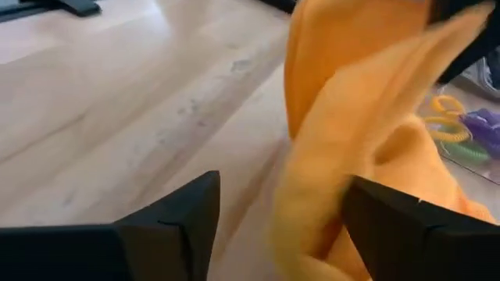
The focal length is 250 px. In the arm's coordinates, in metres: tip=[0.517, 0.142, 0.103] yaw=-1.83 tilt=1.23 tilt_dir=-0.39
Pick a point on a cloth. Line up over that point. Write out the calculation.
Cloth: pixel (313, 187)
Where the gripper would land: (274, 183)
Error right in the picture ≈ 0.008 m
Error up in the picture ≈ -0.011 m
Picture right, in the arm's axes = (cos(yaw), sin(yaw)) = (cos(-1.83), sin(-1.83)) = (-0.256, -0.967)
Picture up, in the arm's axes = (-sin(yaw), cos(yaw)) = (0.967, -0.256)
Move = error right × picture right + error up × picture up = 0.008 × (-0.256, -0.967) + (-0.011) × (0.967, -0.256) = (-0.013, -0.005) m
Target = tip + move = (0.517, 0.142) + (-0.013, -0.005) = (0.504, 0.137) m
Length of the move = √((-0.013)² + (-0.005)²) = 0.014 m
Lined up to begin with (within 0.02 m)? 0.014 < 0.02, so yes
